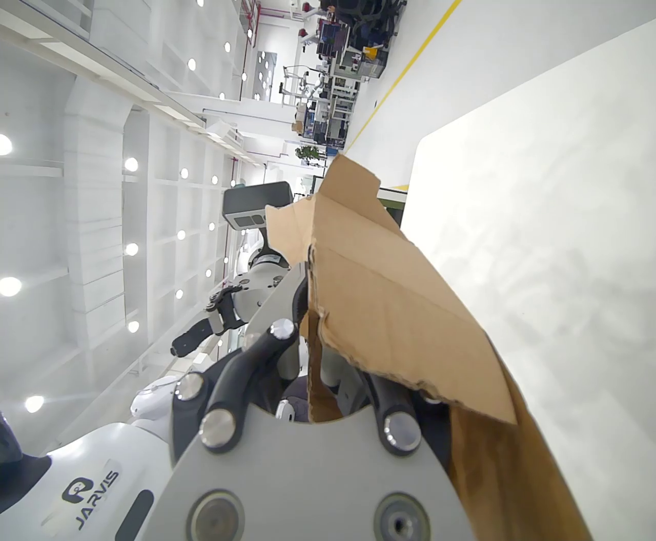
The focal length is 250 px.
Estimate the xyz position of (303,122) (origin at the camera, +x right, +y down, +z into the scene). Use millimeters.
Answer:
(-459, -3211, 5753)

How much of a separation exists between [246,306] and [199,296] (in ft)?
24.161

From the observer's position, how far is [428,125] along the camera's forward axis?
1.996 m

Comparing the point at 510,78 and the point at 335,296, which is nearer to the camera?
the point at 335,296

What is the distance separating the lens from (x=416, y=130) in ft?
7.245

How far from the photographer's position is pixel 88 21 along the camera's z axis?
2.744 metres

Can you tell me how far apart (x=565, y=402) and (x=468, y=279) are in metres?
0.204

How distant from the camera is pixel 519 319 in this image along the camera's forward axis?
28.9cm

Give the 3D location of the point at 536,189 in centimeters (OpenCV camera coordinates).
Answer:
(26.7, -8.4, 28.6)

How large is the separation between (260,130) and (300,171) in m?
1.721

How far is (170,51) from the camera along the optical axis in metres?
4.301

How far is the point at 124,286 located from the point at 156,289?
2.536ft

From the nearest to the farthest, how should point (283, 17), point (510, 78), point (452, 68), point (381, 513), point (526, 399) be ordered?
1. point (381, 513)
2. point (526, 399)
3. point (510, 78)
4. point (452, 68)
5. point (283, 17)

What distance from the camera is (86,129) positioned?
3353 millimetres

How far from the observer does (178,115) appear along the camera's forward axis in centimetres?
456.4

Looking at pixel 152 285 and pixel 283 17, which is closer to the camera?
pixel 152 285

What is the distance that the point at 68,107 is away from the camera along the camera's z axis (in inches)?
119.94

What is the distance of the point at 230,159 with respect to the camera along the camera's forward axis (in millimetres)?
7708

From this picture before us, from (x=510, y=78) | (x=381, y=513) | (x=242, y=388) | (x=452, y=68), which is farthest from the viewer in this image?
(x=452, y=68)

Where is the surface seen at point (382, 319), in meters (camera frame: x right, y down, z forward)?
(0.019, 0.020, 0.076)

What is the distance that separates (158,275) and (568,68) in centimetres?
636.6

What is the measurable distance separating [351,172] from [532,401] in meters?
0.327

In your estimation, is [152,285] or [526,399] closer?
[526,399]
